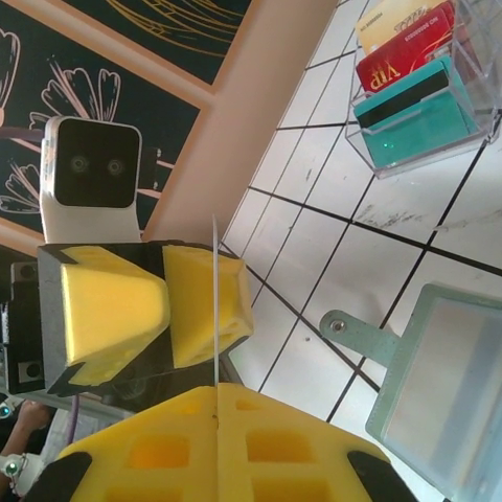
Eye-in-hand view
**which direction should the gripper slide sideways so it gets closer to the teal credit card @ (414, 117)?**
right

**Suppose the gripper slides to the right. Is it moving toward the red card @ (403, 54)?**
yep

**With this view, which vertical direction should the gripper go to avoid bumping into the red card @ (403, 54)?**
down

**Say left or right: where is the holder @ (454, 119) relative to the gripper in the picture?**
right

